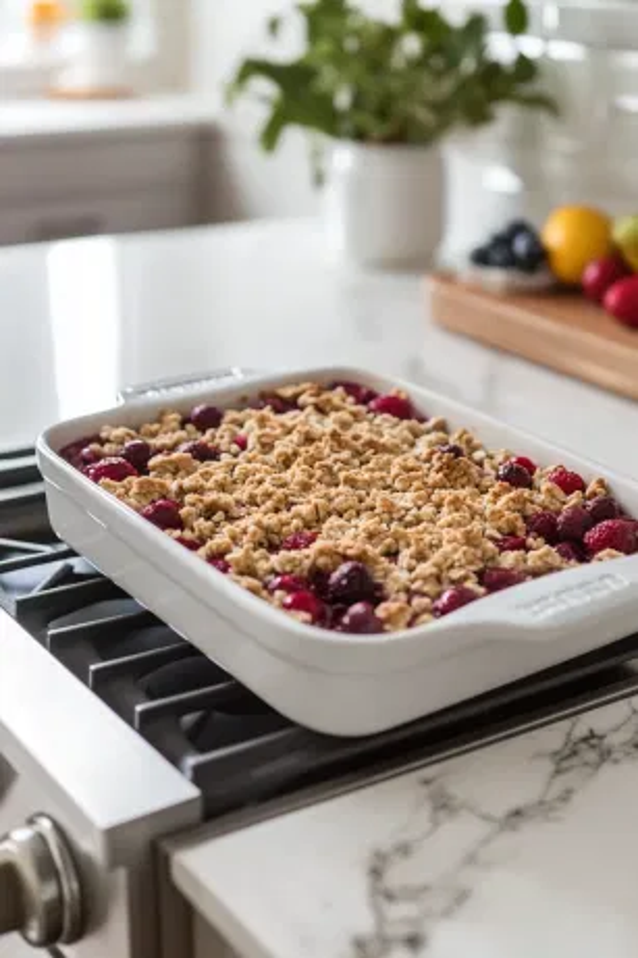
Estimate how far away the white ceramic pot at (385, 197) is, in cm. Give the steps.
Edge pixels: (385, 145), (385, 269)
Actual size ≈ 15.3 cm
Size in pixels = 269 - 145 = 124 px
Focal length ≈ 1400 px
Depth = focal length × actual size / size in pixels = 1400 × 15.3 / 124 = 172.7 cm
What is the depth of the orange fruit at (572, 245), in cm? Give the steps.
Edge pixels: (576, 204), (576, 286)
Actual size ≈ 9.0 cm
Size in pixels = 286 - 204 = 82 px
Depth = focal length × actual size / size in pixels = 1400 × 9.0 / 82 = 153.7 cm
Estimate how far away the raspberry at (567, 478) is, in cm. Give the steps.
Edge pixels: (555, 466), (584, 492)
Actual size ≈ 2.5 cm
Size in pixels = √((584 - 555)² + (492 - 466)²) = 39 px
Depth = focal length × actual size / size in pixels = 1400 × 2.5 / 39 = 89.7 cm
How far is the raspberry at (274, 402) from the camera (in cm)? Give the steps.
Edge pixels: (257, 397), (295, 409)
Actual size ≈ 3.1 cm
Size in pixels = √((295 - 257)² + (409 - 397)²) = 40 px
Depth = focal length × actual size / size in pixels = 1400 × 3.1 / 40 = 108.5 cm
